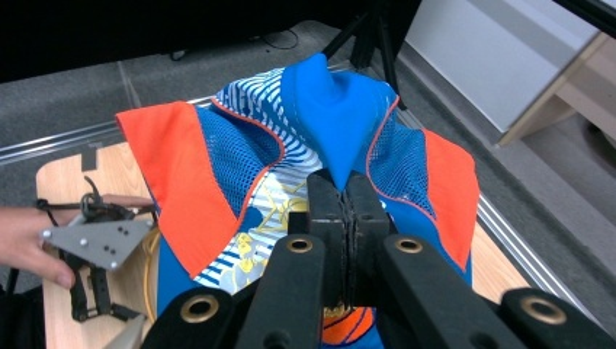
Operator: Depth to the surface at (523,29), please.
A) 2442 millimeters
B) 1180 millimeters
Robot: B
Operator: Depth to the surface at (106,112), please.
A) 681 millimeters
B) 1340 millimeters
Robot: B
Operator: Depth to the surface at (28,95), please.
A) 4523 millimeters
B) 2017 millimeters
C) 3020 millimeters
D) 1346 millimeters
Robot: D
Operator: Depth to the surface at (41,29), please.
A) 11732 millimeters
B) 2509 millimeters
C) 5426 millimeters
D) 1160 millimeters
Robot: D
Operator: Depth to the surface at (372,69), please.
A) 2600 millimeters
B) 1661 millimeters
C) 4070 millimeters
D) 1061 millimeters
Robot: B
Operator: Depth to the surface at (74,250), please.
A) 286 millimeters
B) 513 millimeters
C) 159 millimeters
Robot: A
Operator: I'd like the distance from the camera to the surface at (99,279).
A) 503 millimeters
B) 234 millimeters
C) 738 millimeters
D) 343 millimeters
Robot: D
